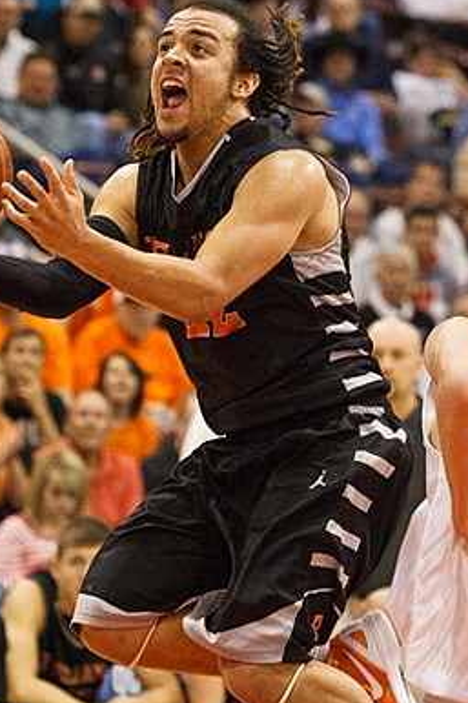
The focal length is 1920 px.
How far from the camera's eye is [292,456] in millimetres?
4601

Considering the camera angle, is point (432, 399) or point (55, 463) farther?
point (55, 463)

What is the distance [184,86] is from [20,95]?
263 inches

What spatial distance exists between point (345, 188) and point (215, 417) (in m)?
0.66

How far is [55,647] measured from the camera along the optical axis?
7081 millimetres

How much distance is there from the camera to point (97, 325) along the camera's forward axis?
987cm

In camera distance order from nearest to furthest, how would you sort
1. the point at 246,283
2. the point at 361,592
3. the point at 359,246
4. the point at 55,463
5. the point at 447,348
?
1. the point at 447,348
2. the point at 246,283
3. the point at 361,592
4. the point at 55,463
5. the point at 359,246

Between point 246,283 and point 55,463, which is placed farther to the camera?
point 55,463

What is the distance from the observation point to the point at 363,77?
43.2 ft

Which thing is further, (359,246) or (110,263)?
(359,246)

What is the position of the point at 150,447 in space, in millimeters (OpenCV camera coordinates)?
(-397, 453, 9088)

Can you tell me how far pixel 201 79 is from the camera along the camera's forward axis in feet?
15.4

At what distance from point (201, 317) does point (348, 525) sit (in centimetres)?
60

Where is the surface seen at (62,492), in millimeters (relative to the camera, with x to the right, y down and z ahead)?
(-683, 563, 7659)

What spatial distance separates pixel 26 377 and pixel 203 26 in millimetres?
4352

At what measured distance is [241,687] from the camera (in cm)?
449

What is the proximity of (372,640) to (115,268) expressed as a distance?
1306 millimetres

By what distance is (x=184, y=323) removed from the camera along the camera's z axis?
466 cm

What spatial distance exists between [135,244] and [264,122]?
465 millimetres

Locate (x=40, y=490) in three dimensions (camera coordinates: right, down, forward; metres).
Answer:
(-0.77, 0.56, 7.70)

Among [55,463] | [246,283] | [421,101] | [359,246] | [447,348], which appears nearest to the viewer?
[447,348]

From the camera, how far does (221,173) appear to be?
15.2 ft

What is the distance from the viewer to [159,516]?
474 cm
